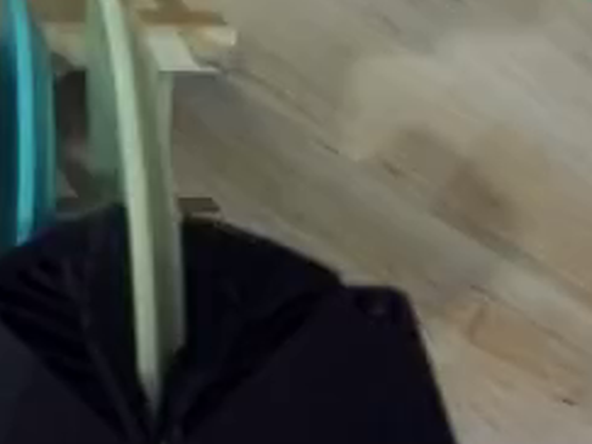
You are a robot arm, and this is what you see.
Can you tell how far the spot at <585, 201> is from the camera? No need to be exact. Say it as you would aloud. fourteen inches
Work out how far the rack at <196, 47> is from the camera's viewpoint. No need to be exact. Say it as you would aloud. twelve inches
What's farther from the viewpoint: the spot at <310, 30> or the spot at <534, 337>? the spot at <534, 337>
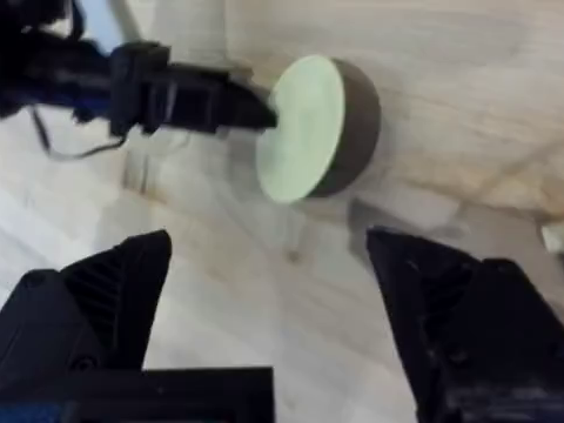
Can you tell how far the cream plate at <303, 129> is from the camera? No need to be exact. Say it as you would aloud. thirteen inches
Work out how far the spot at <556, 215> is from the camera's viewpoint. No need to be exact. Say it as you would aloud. eleven inches
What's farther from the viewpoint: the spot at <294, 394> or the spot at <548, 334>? the spot at <294, 394>
